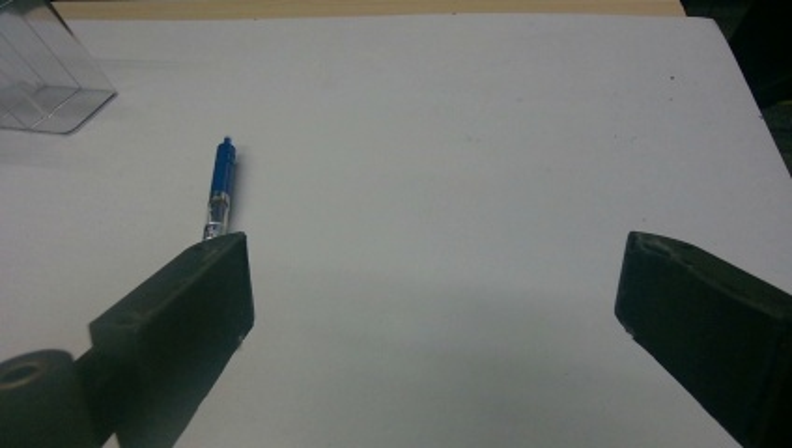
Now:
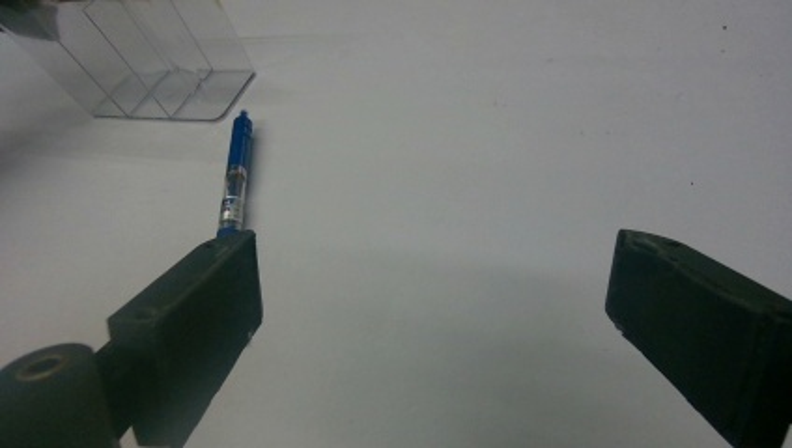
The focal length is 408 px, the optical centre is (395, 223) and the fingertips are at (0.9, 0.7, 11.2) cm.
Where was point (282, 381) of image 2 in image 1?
[264, 400]
